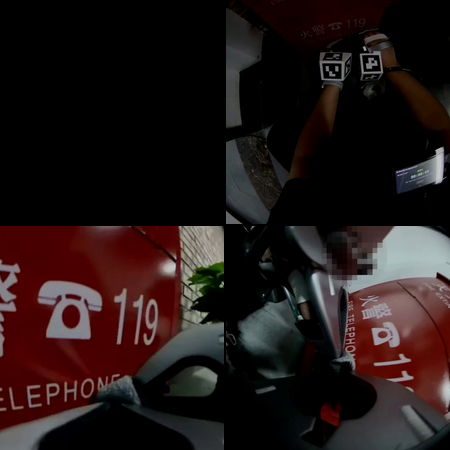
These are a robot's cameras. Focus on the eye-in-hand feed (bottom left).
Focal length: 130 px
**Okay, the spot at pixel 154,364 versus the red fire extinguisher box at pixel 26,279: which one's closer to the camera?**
the red fire extinguisher box at pixel 26,279

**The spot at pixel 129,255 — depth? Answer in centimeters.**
11.1 cm

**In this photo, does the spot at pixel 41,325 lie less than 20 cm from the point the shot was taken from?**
yes

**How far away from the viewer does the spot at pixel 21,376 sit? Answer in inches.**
2.8 in

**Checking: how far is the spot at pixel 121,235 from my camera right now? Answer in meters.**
0.102 m

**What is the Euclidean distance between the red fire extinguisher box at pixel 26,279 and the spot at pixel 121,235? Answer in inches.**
3.7 in

